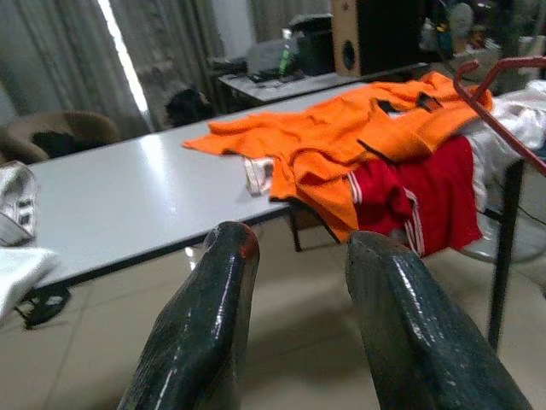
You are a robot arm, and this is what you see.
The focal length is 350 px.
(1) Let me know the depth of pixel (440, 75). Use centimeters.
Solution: around 65.9 centimeters
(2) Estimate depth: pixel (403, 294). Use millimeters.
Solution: around 66 millimeters
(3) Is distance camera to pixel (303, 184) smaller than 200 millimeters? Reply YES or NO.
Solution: NO
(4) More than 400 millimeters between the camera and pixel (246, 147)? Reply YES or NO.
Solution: YES
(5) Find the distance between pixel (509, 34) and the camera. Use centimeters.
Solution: around 105.7 centimeters
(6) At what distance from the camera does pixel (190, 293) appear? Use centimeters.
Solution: around 6.6 centimeters
